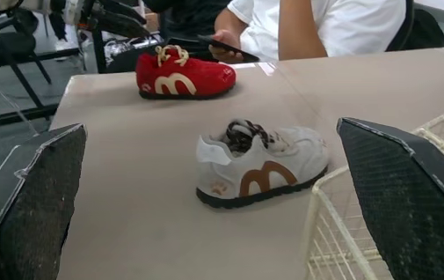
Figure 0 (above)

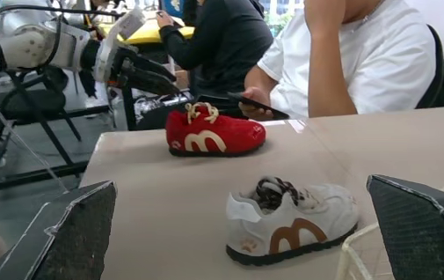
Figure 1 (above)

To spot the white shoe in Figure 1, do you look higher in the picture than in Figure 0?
no
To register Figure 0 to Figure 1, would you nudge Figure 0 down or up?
down
